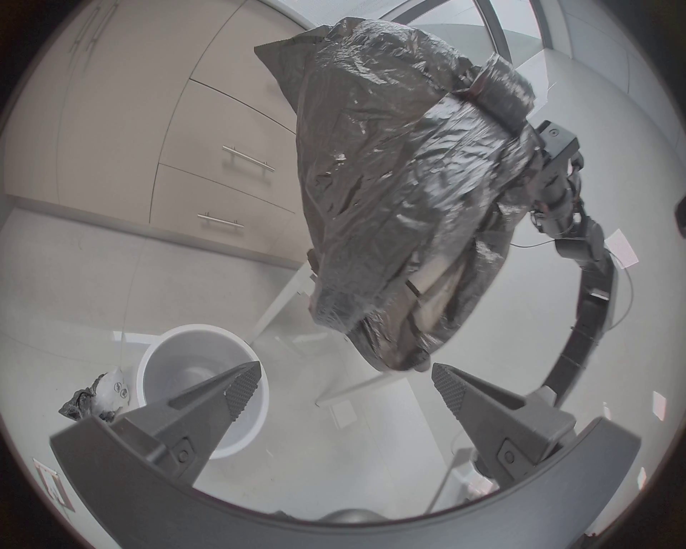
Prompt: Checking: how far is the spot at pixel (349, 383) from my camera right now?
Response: ~748 mm.

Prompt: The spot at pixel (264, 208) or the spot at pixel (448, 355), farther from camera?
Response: The spot at pixel (448, 355).

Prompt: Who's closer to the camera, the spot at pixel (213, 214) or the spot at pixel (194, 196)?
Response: The spot at pixel (194, 196).

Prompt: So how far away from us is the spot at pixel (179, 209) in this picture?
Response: ~426 mm.

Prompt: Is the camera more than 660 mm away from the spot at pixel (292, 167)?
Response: No.

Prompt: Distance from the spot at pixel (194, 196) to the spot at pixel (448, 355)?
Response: ~1316 mm.

